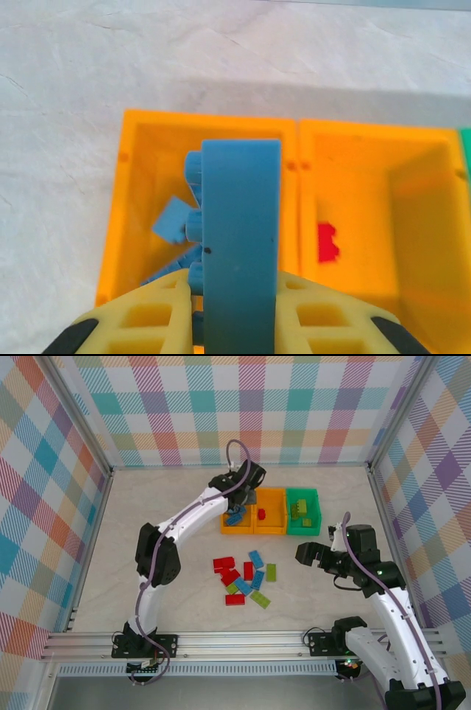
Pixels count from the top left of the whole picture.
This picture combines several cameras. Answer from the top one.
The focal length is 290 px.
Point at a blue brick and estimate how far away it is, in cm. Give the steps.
Position in the image: (241, 222)
Endpoints: (202, 246), (277, 246)
Size in pixels = 277 − 202 = 75 px
True size ≈ 1.8 cm
Distance = focal length × true size / size in pixels = 290 × 1.8 / 75 = 7.0 cm
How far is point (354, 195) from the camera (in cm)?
27.0
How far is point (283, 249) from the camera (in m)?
0.182
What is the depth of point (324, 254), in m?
0.226
